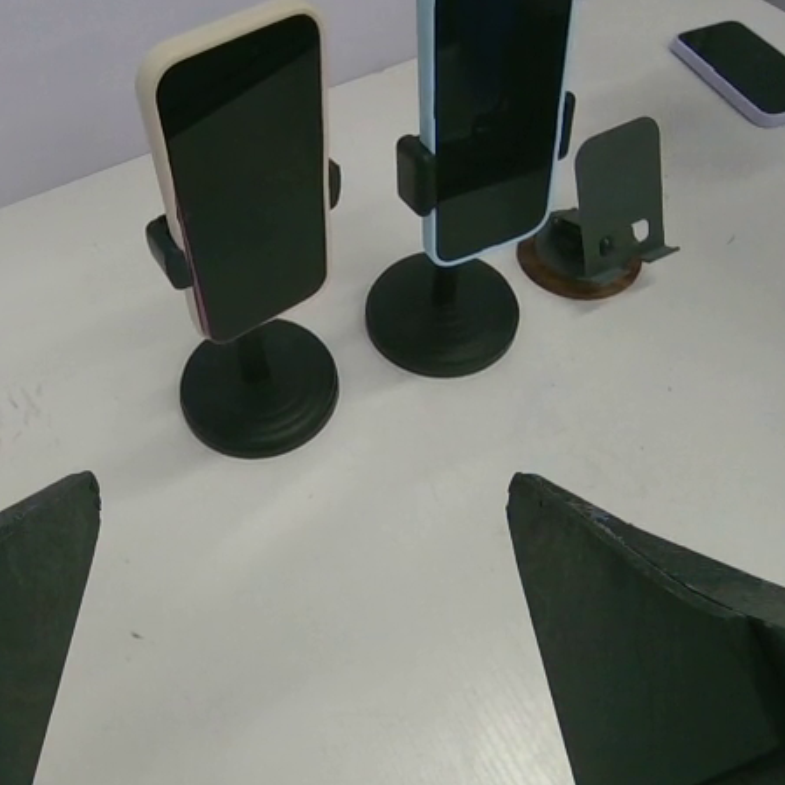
* **fingertips → the blue phone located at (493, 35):** 24.8 centimetres.
* **the brown round-based stand located at (548, 257) left/right from fingers:** Right: 18.2 centimetres.
* **the brown round-based stand located at (548, 257) along-axis offset from fingertips:** 33.8 centimetres.
